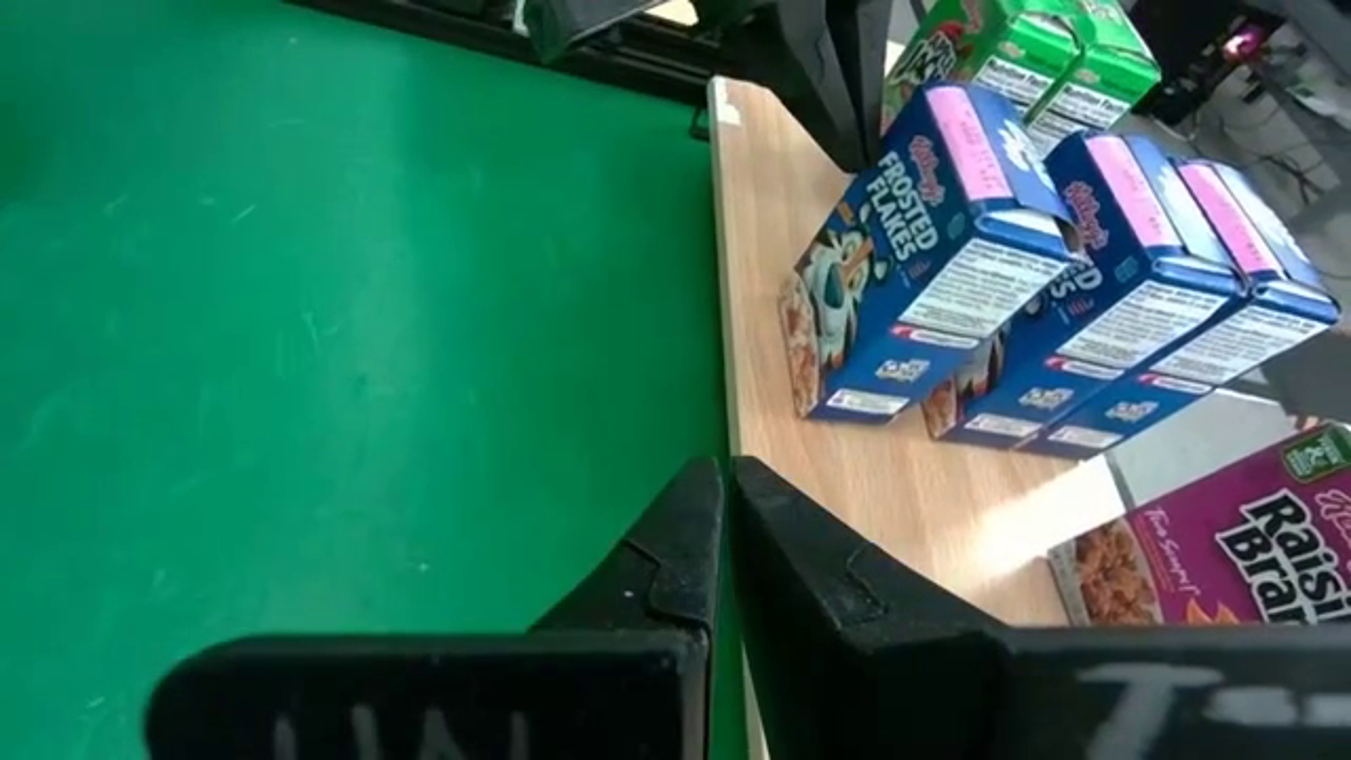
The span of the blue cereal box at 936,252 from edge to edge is 79 millimetres.
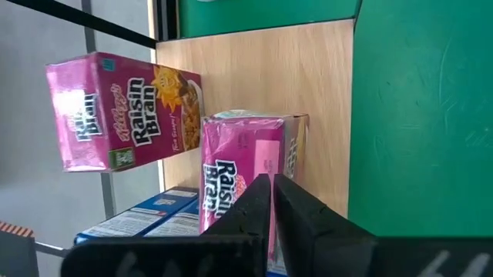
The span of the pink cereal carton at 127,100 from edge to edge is 71 millimetres.
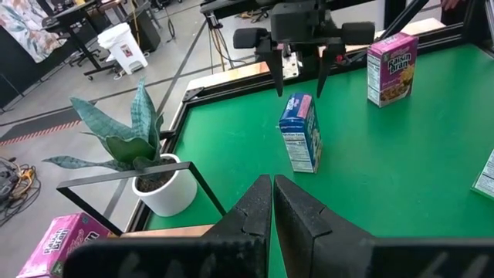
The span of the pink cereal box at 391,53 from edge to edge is 84 millimetres.
